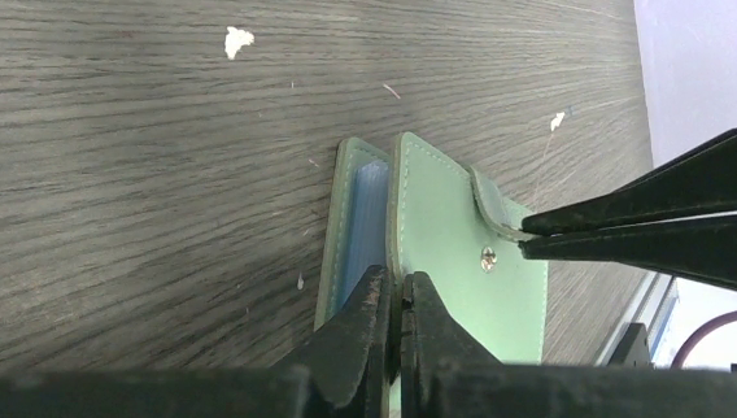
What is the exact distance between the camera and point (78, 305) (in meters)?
0.105

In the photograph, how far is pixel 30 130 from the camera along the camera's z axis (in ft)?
0.333

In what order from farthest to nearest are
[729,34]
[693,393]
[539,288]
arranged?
[729,34]
[539,288]
[693,393]

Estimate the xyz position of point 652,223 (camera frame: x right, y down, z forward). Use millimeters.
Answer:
(75, 4, 143)

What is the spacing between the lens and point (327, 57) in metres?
0.166

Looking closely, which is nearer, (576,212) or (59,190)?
(59,190)

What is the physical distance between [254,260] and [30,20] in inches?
2.62

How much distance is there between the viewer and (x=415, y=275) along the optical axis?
0.140 metres

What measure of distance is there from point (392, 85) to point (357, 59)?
1.9cm

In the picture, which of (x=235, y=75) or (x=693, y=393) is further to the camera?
(x=235, y=75)

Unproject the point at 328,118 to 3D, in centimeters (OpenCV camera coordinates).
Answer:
(-1.1, -2.6, 16.4)

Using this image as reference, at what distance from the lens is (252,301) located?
0.449 feet

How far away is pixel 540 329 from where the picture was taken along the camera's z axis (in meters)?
0.211

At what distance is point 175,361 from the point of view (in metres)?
0.120

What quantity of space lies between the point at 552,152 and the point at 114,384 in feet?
0.997

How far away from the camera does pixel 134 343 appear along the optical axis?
0.113m

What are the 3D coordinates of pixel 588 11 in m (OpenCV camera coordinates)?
(0.159, -0.143, 0.396)

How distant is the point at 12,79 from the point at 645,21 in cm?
59.2

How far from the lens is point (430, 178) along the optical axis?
159mm

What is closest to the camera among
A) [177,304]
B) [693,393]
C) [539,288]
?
[693,393]

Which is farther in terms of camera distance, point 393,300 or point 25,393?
point 393,300

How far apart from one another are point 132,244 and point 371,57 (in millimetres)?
101
